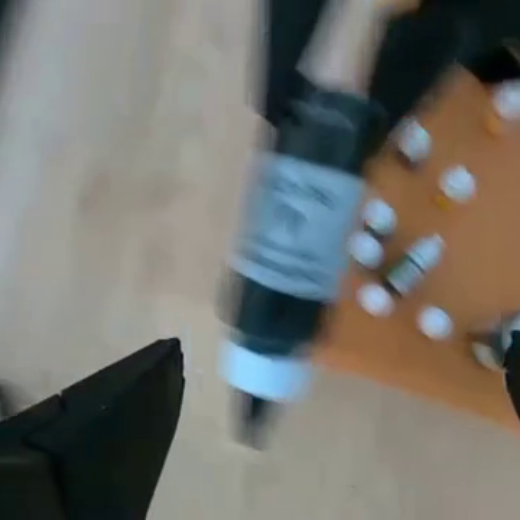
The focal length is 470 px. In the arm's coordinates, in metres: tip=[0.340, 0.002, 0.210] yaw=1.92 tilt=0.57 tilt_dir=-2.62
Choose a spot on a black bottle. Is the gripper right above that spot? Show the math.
Black bottle: at (289, 262)
Spot straight below the gripper: (350, 360)
Error right in the image ≈ -0.015 m
Error up in the image ≈ 0.025 m
Image right, in the arm's axes = (cos(yaw), sin(yaw)) = (cos(1.92), sin(1.92)) = (-0.342, 0.940)
Image up, in the arm's axes = (-sin(yaw), cos(yaw)) = (-0.940, -0.342)
Move = error right × image right + error up × image up = -0.015 × (-0.342, 0.940) + 0.025 × (-0.940, -0.342) = (-0.018, -0.023) m
Goal = tip + move = (0.340, 0.002) + (-0.018, -0.023) = (0.322, -0.021) m
Distance to move = √((-0.018)² + (-0.023)²) = 0.029 m
Lined up (within 0.02 m)? 0.029 ≥ 0.02, so no
